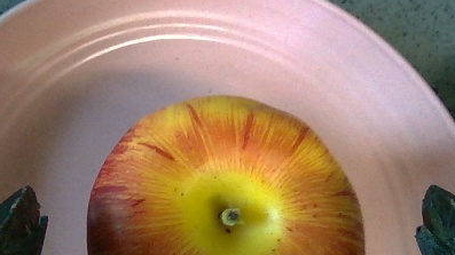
Of the left or right border of the picture, which does the plate at column 36, row 98 sit away from? -> right
For someone being photographed and looking back at this camera, is the plate at column 36, row 98 on their right or left? -> right
